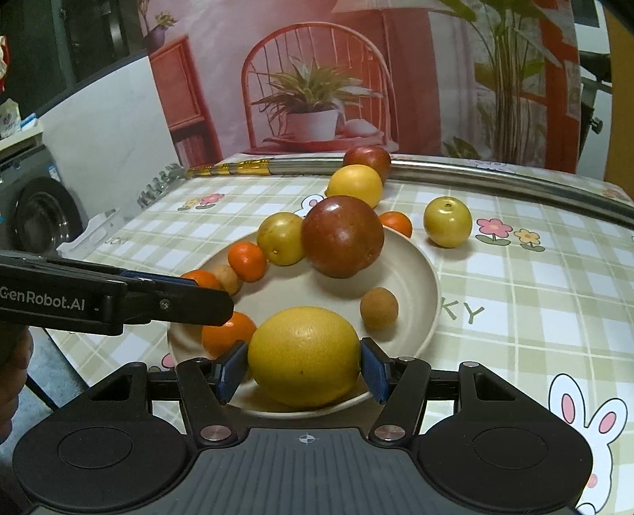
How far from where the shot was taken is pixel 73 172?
3.686 ft

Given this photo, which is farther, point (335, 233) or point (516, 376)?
point (335, 233)

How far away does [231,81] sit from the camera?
0.690 metres

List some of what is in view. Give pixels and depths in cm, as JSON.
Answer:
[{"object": "large yellow citrus", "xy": [304, 357], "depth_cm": 11.8}, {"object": "red apple", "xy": [343, 237], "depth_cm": 20.9}, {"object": "metal rod", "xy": [495, 174], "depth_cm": 31.1}, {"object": "beige plate", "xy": [420, 273], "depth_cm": 20.5}, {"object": "yellow-green fruit", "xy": [448, 222], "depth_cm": 23.3}, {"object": "mandarin", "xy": [396, 223], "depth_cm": 25.4}]

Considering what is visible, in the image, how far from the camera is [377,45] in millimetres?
517

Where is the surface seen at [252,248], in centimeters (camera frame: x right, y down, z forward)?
(-4.2, -2.4, 24.4)

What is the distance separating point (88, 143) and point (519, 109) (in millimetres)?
1716

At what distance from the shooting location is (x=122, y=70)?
3.051ft

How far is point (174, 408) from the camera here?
0.173 metres

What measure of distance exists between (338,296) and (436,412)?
11.6 cm

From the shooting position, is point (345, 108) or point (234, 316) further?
point (345, 108)

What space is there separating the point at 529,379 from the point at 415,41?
0.697 metres

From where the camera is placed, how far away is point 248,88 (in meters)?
0.697

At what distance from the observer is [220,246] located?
1.097 ft

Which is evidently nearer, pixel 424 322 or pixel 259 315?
pixel 424 322

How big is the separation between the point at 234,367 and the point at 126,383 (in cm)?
4.8

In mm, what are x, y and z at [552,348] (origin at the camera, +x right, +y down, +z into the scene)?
(172, 49, 147)

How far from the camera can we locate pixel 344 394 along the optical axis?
0.421 feet
